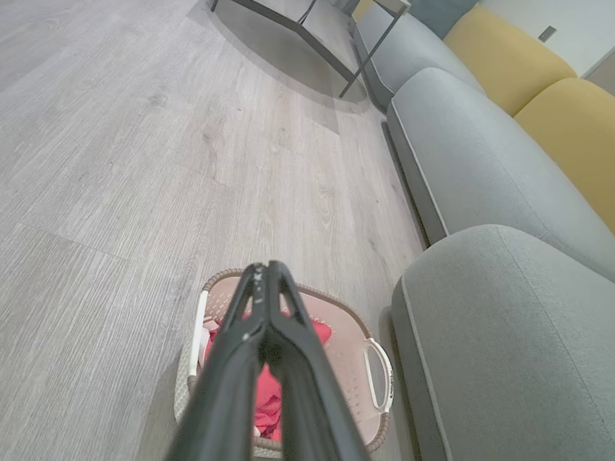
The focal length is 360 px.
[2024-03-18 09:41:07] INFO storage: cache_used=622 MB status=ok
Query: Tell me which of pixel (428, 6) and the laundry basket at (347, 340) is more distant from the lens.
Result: Pixel (428, 6)
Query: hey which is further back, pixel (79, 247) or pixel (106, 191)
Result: Pixel (106, 191)
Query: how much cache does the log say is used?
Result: 622 MB
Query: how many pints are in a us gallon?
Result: there are 8 pints in a us gallon.
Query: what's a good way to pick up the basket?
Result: hold it by the handles on its sides and keep it level so nothing falls out.
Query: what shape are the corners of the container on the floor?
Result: its corners are rounded.
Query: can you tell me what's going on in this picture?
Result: a gripper is held above a pink basket with some red cloth in it, on a pale wood-look floor beside a grey couch with yellow cushions.
